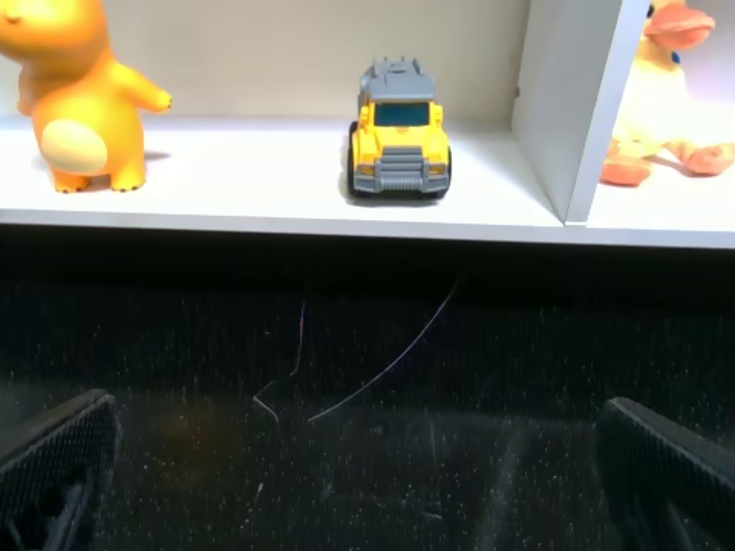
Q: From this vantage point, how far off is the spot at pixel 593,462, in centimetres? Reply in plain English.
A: The scene depth at the spot at pixel 593,462 is 27.5 cm.
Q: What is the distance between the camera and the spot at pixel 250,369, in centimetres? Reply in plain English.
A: The distance between the lens and the spot at pixel 250,369 is 32.4 cm.
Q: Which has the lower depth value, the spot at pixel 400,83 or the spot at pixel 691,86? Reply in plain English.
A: Of the spot at pixel 400,83 and the spot at pixel 691,86, the lower depth value goes to the spot at pixel 400,83.
